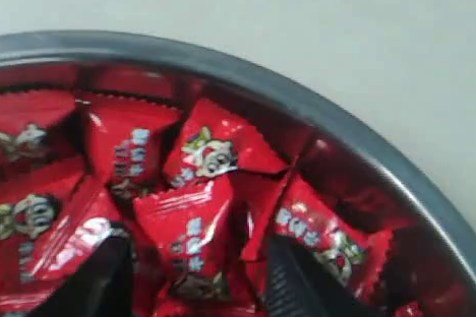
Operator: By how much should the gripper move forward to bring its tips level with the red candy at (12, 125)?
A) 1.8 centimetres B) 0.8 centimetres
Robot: A)
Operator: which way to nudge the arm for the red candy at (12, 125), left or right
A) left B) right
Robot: A)
